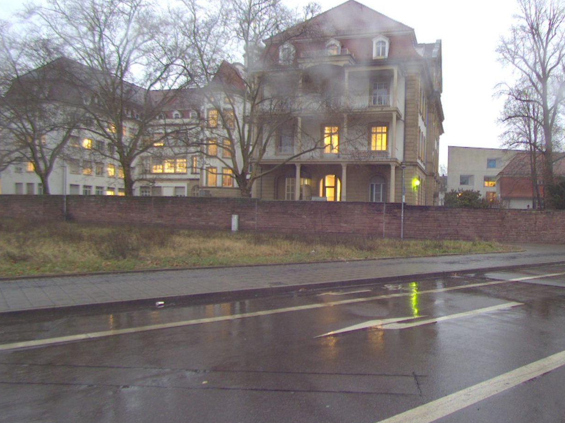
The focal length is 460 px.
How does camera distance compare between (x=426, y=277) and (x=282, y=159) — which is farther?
(x=282, y=159)

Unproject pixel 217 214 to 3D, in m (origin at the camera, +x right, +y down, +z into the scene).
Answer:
(-4.68, 0.20, 34.67)

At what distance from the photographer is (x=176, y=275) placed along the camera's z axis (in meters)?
10.7

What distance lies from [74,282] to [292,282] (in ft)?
14.3

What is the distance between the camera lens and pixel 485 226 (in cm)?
2929

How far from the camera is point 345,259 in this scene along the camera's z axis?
48.6ft

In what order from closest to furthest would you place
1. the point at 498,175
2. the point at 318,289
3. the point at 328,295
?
the point at 328,295
the point at 318,289
the point at 498,175

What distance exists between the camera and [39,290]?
881 centimetres

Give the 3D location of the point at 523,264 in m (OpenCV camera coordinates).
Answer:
(8.63, 1.82, 15.58)

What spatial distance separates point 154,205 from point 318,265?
26.4m

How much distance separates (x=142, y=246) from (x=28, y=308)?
264 inches

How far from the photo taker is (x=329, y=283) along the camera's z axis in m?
10.7

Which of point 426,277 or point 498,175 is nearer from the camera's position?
point 426,277

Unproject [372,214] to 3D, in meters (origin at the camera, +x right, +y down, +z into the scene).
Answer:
(6.06, 0.19, 30.31)

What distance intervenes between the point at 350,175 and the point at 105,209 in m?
21.5

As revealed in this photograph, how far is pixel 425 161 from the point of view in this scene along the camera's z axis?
162 ft

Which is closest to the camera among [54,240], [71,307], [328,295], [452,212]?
[71,307]

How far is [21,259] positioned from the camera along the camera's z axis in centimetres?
1151

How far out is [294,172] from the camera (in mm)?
43490

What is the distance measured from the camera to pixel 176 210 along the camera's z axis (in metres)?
36.3

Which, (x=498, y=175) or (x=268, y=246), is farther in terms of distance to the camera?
(x=498, y=175)

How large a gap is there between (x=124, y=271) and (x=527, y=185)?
2583 inches

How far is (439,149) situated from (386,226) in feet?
126
